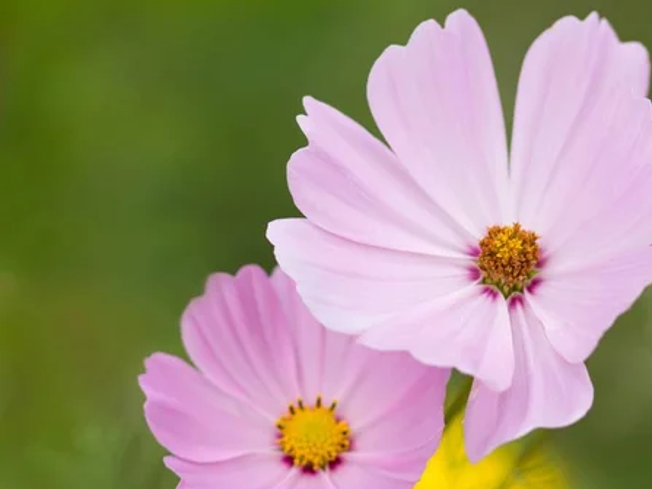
the flower disc floret at (312, 435) span across (inches): 0.5
the pink cosmos flower at (490, 216) grasp width (inches): 2.7
object length the pink petal at (575, 124) (inches): 1.5
